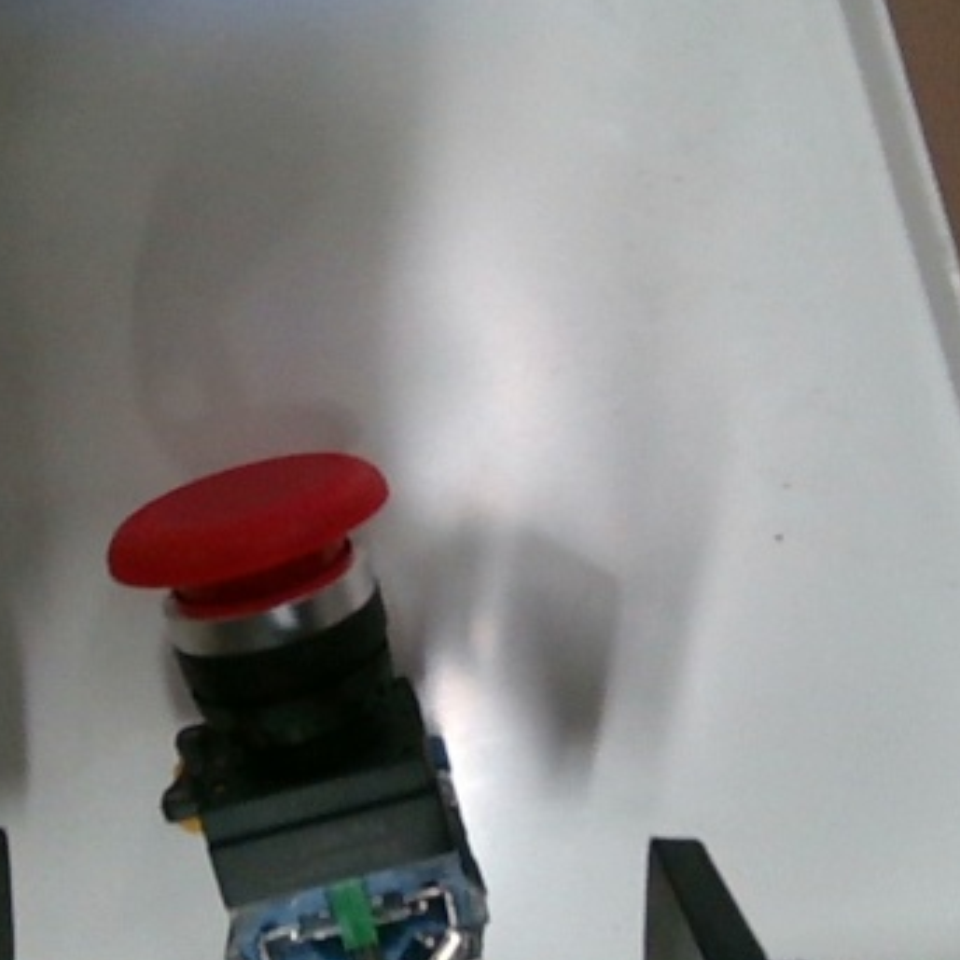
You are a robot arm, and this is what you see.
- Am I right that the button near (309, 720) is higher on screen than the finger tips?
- Yes.
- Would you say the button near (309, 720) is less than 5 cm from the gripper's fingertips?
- Yes.
